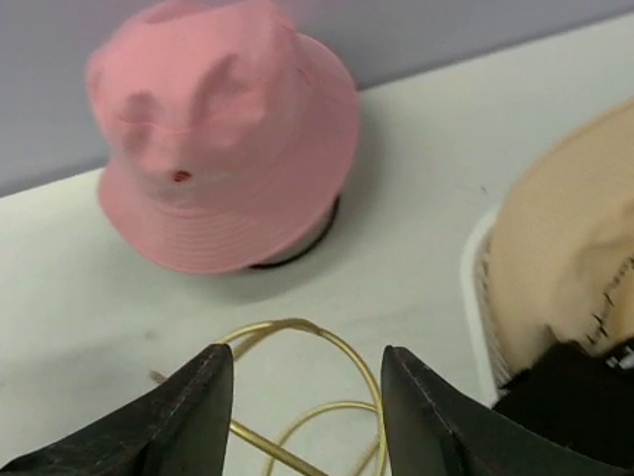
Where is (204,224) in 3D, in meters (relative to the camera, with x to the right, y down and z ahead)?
(-0.096, -0.011, 0.497)

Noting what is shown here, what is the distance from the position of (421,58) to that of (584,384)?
445 millimetres

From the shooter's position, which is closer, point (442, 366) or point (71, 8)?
point (442, 366)

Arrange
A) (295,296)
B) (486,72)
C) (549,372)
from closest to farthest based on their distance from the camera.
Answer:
(549,372), (295,296), (486,72)

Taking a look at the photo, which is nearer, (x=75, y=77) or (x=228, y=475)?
(x=228, y=475)

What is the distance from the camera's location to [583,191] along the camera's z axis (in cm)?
40.4

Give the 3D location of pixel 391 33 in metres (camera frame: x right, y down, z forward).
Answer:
(0.078, -0.214, 0.621)

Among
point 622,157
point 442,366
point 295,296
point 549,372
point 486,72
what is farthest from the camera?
point 486,72

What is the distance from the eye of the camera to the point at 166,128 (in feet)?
1.40

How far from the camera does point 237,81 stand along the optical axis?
0.43 metres

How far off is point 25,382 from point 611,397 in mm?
587

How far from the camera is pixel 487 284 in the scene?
43.9 centimetres

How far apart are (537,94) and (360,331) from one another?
0.30m

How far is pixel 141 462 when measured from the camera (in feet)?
0.24

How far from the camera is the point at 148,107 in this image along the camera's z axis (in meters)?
0.42

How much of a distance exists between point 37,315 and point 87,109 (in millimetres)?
251

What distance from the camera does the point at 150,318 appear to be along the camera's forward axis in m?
0.61

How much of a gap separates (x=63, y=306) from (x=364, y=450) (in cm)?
40.1

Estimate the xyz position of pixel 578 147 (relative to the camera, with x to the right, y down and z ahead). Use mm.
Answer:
(183, -63, 410)

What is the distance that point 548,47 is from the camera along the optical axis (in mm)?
621

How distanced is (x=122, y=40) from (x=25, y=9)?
0.22m

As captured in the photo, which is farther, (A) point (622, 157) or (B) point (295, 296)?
(B) point (295, 296)

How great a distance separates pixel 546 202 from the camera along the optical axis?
414 mm
